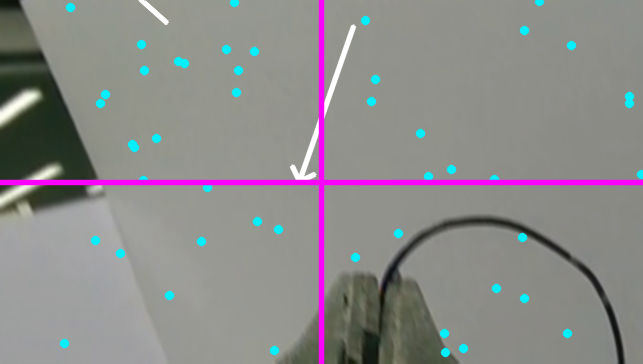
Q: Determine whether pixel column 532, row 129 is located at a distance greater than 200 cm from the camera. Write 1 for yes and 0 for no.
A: 0
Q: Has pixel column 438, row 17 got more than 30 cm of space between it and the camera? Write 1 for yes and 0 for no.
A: 1
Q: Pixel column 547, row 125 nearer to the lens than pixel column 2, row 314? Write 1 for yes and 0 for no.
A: 1
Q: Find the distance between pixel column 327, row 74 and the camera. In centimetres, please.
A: The camera sees pixel column 327, row 74 at a depth of 79.7 cm.
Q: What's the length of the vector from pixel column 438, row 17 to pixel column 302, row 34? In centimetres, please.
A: The actual distance between pixel column 438, row 17 and pixel column 302, row 34 is close to 15.8 cm.
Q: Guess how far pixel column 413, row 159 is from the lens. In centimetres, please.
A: Pixel column 413, row 159 sits 74.5 cm from the camera.
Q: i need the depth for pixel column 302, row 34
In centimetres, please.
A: Looking through the camera, pixel column 302, row 34 is about 81.2 cm away.
